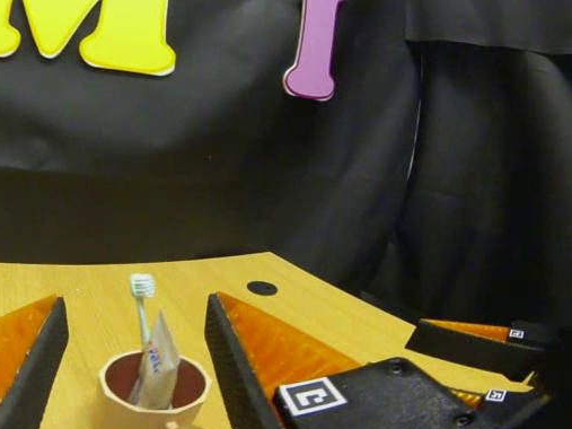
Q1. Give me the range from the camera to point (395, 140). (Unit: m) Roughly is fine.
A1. 0.85

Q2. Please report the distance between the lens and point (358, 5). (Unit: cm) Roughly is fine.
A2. 69

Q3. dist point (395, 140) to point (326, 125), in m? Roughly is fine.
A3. 0.25

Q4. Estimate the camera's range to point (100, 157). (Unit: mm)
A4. 436

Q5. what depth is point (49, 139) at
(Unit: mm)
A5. 377

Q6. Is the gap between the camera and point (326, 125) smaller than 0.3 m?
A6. no

